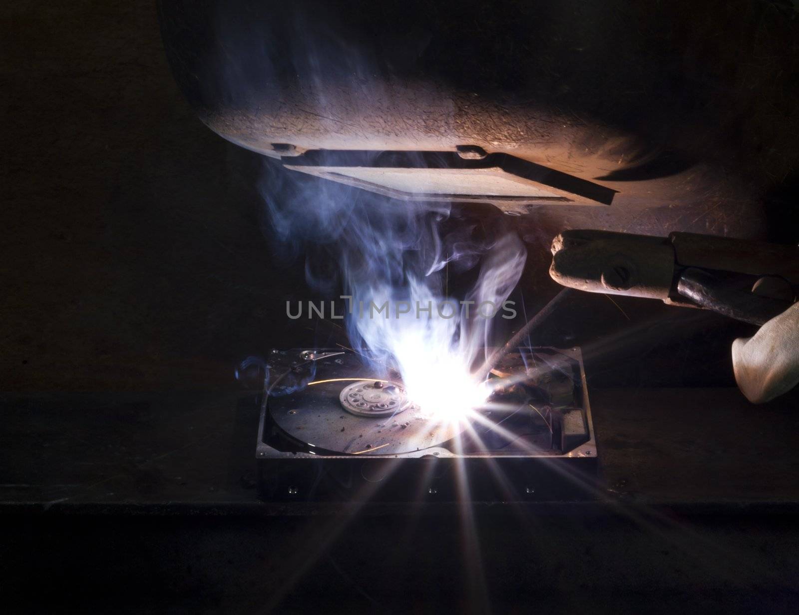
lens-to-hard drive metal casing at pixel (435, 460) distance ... 47 cm
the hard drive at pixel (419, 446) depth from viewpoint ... 48 cm
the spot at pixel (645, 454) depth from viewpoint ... 53 cm
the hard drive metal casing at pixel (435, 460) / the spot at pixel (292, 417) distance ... 7 cm
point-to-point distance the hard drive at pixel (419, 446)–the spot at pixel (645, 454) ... 12 cm
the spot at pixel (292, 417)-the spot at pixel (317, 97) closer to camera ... the spot at pixel (317, 97)
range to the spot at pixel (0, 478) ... 51 cm
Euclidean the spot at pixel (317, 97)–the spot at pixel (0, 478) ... 24 cm
